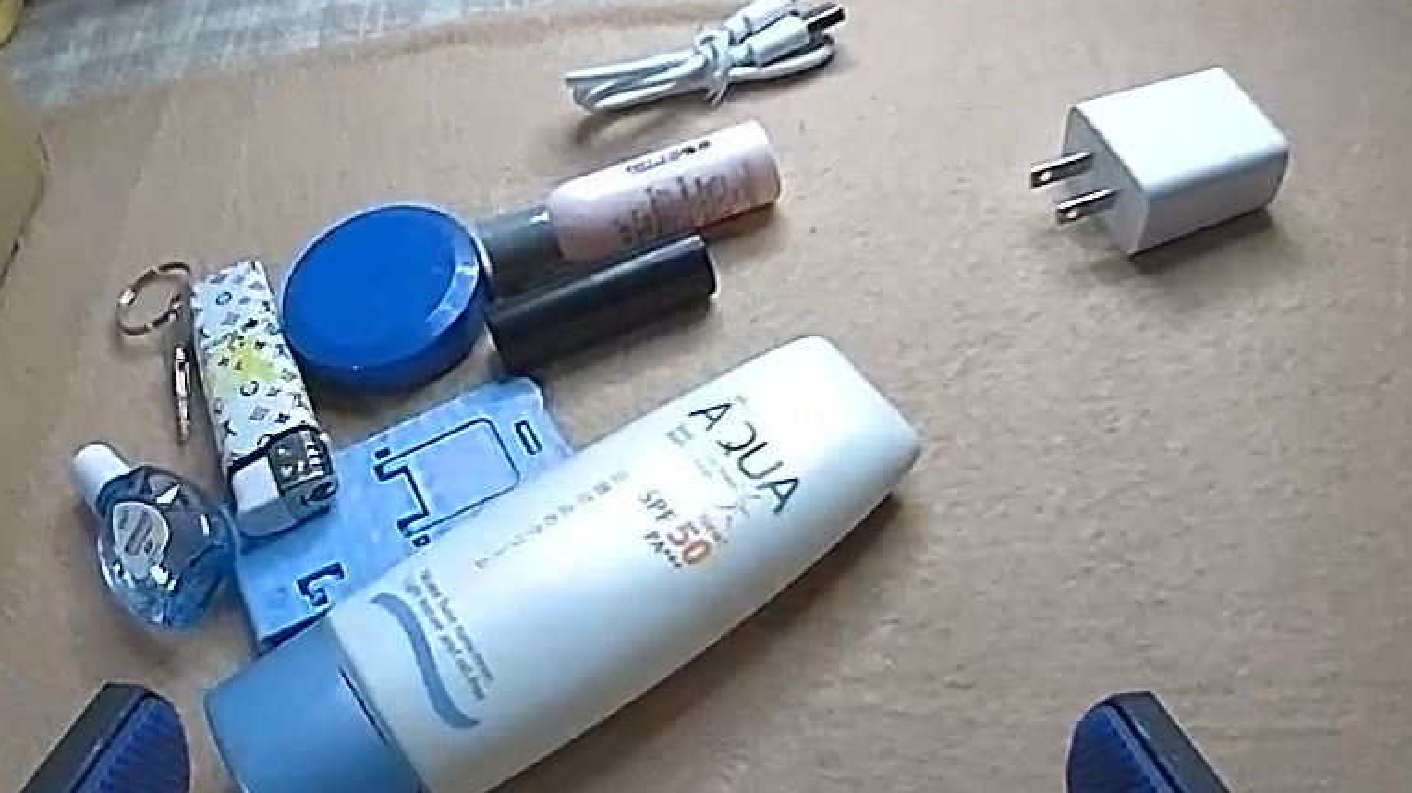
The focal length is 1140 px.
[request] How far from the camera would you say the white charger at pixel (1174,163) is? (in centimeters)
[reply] It's about 23.9 centimeters away.
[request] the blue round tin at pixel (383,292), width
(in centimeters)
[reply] About 4.9 centimeters across.
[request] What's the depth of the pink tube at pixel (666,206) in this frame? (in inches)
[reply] Approximately 10.4 inches.
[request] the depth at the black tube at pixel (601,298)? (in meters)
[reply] The depth is 0.254 meters.
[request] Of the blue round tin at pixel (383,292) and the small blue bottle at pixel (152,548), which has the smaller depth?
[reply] The closer one is the small blue bottle.
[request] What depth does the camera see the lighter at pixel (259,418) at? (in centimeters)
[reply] About 24.2 centimeters from the camera.
